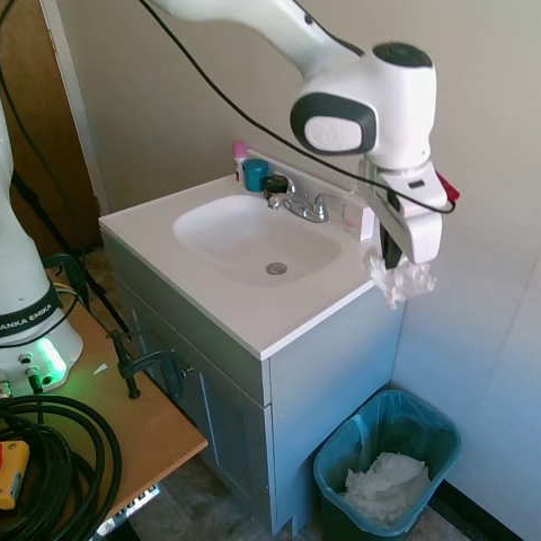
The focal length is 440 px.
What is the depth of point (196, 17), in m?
0.498
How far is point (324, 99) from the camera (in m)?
0.532
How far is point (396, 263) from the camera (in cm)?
74.4
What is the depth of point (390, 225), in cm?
66.2
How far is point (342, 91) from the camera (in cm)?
53.1
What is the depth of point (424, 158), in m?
0.579
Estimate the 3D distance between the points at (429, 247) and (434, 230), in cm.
2.6
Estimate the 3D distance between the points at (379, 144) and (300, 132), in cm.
10.2
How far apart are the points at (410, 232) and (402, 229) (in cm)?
3.7
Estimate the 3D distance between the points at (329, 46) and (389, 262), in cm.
33.4
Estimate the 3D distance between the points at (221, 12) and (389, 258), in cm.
41.8
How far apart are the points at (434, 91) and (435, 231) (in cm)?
17.5
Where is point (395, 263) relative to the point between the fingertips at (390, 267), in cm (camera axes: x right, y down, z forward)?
0.5, -0.7, -1.9
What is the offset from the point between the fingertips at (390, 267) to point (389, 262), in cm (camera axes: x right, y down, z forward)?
-0.6, -0.9, -2.8
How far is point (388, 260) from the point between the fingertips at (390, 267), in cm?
3.3
